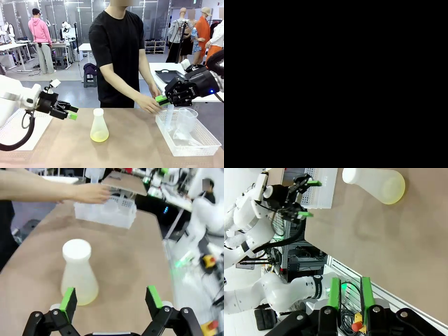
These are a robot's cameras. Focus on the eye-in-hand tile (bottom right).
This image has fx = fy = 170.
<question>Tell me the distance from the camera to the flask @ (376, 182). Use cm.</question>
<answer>In camera coordinates, the flask @ (376, 182) has a depth of 39.2 centimeters.</answer>
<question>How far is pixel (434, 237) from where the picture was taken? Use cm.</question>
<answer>The depth at pixel (434, 237) is 37.6 centimeters.</answer>
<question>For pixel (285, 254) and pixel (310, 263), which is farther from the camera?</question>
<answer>For pixel (285, 254) versus pixel (310, 263), the deeper object is pixel (310, 263).</answer>
